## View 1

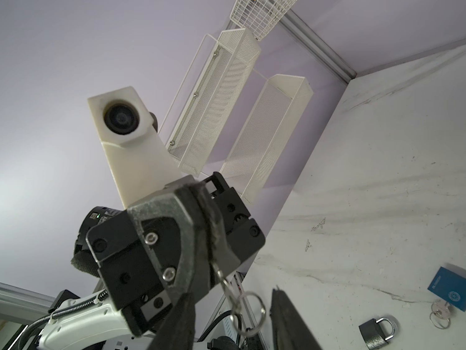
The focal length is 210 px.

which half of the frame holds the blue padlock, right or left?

right

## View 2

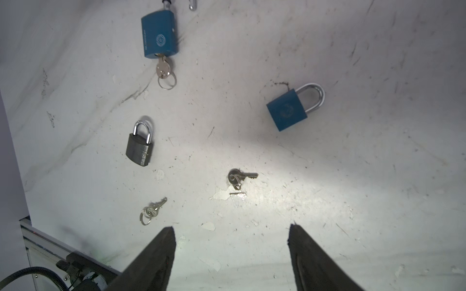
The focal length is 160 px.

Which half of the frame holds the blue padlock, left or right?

left

